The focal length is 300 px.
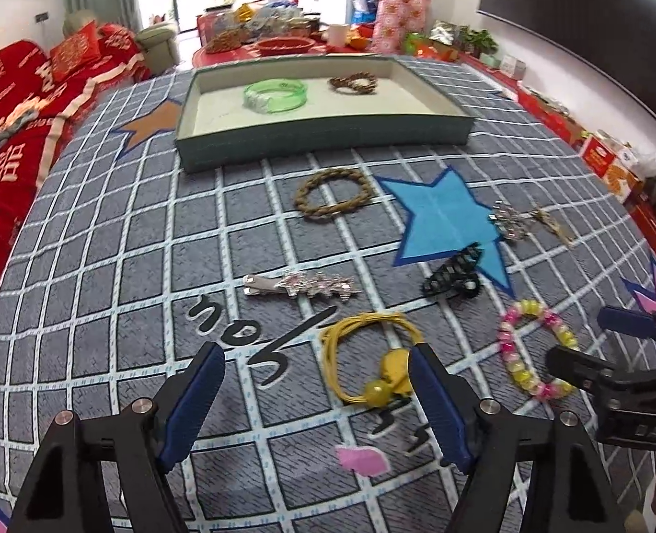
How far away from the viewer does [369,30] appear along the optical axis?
6.803 feet

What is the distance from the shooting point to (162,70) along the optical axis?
5.787 ft

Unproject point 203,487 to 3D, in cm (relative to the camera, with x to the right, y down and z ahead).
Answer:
(-5.6, 10.2, 9.9)

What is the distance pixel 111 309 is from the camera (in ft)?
0.487

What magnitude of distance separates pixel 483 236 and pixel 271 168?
0.176 m

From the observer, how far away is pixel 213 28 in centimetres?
97.8

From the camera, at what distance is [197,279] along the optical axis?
16.6 centimetres

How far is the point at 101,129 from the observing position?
29.2 cm

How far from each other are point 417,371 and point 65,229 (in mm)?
289

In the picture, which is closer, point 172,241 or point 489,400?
point 489,400

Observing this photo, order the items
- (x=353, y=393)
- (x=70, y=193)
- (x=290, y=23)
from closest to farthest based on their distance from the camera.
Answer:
1. (x=353, y=393)
2. (x=70, y=193)
3. (x=290, y=23)

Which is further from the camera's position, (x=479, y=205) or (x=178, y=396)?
(x=479, y=205)

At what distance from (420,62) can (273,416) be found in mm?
652

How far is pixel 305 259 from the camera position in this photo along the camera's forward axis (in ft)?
0.586

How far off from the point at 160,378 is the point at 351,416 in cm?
10.0

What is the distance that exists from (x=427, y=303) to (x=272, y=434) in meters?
0.110

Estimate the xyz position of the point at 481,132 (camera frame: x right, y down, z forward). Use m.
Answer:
(0.194, -0.167, 0.308)

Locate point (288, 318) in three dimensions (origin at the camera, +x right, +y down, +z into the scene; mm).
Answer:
(-21, 28, 156)

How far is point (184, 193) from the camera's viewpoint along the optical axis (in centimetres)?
21.0

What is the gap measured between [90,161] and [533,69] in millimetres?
2475

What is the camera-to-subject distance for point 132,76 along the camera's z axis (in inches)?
55.83

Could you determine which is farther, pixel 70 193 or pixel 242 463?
pixel 70 193

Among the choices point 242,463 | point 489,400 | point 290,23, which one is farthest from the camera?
point 290,23
